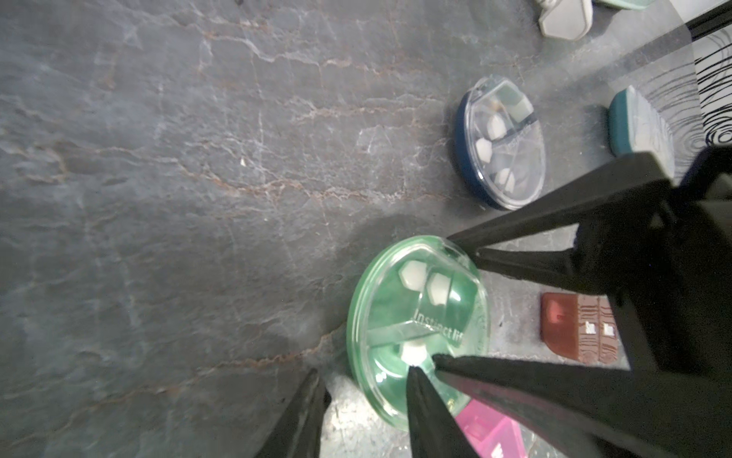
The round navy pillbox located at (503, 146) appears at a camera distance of 15.5 cm.
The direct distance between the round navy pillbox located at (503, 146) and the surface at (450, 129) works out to 3.4 cm.
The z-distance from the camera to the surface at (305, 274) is 10.5 cm.
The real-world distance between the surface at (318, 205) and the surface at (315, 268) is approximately 2.5 cm.
